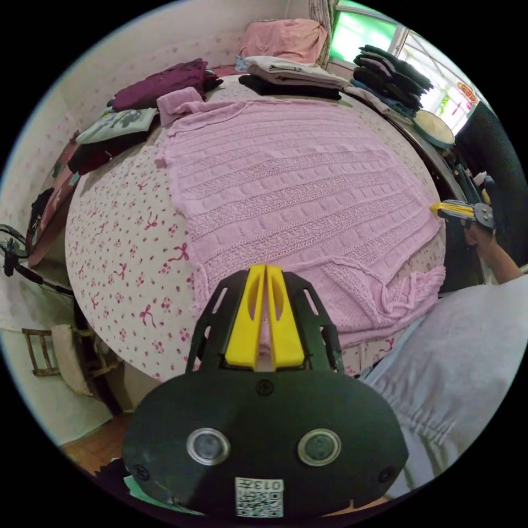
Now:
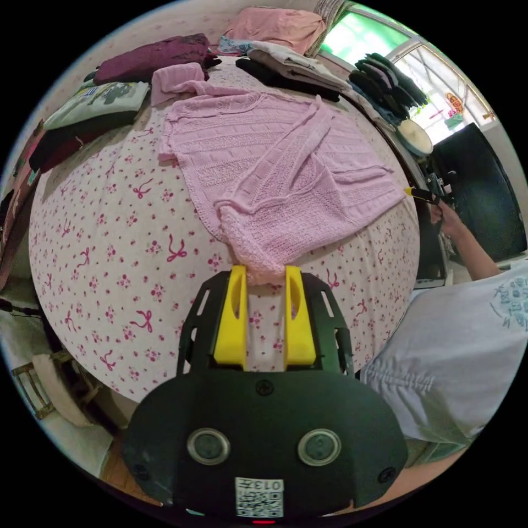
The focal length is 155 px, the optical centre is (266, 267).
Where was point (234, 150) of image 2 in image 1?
[209, 149]
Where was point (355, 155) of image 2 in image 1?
[346, 139]
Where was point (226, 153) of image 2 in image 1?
[203, 153]
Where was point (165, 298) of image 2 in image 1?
[135, 256]
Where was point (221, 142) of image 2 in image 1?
[202, 145]
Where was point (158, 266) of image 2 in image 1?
[137, 233]
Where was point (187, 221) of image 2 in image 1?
[162, 203]
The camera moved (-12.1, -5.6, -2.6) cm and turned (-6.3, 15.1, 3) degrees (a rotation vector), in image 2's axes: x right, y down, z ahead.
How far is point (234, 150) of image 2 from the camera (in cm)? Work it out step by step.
Same point in image 1: (209, 149)
Lens distortion: too large to triangulate
Depth ~ 19.2 cm
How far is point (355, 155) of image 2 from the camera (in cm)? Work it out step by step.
Same point in image 1: (346, 139)
Lens distortion: too large to triangulate
Depth ~ 28.9 cm
